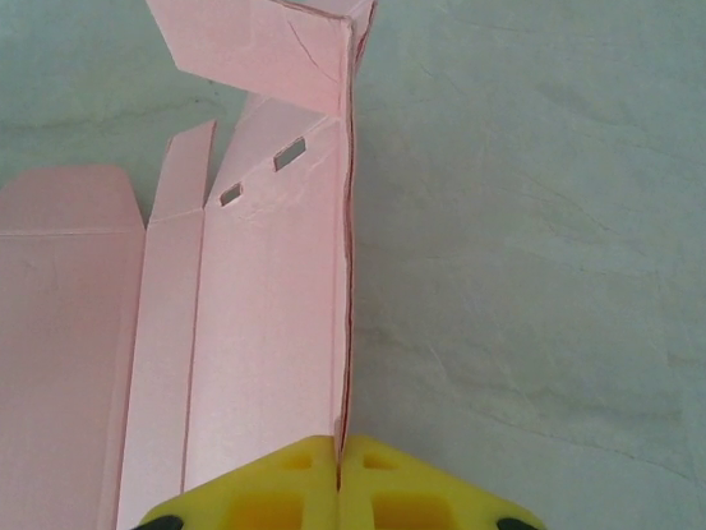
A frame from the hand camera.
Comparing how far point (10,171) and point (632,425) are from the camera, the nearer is point (632,425).
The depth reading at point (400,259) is 23.7 centimeters.
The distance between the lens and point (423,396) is 21.4 centimeters.
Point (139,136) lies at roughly 27.7 centimeters from the camera.
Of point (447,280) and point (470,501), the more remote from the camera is point (447,280).
